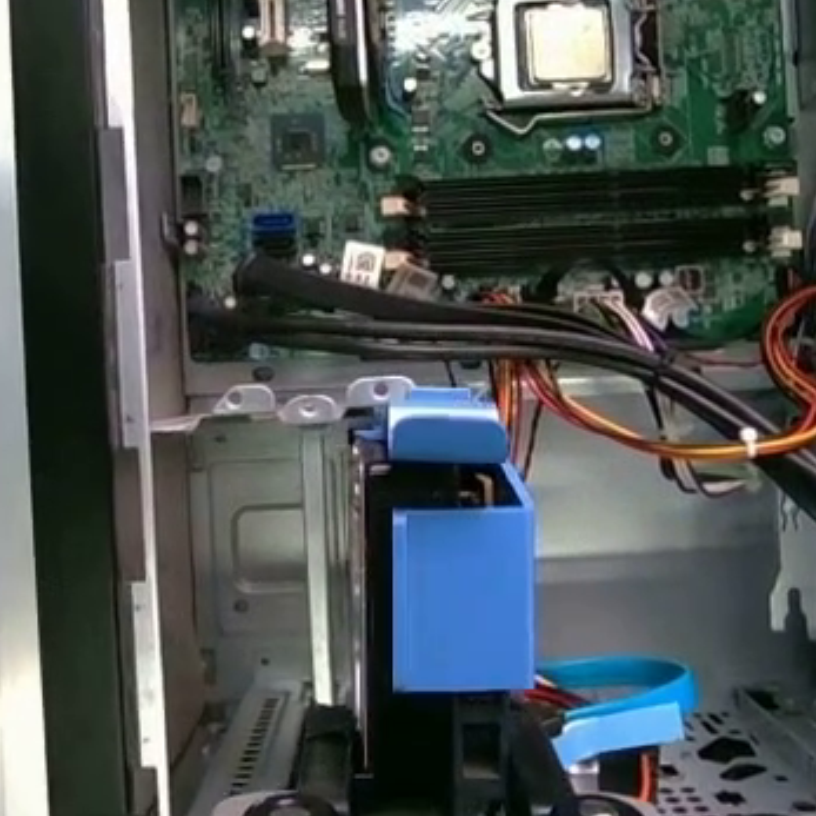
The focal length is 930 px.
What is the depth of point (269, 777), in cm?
28.6
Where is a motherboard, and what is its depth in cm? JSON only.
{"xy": [480, 38], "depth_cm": 36.9}
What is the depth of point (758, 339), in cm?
36.5
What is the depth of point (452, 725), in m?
0.132
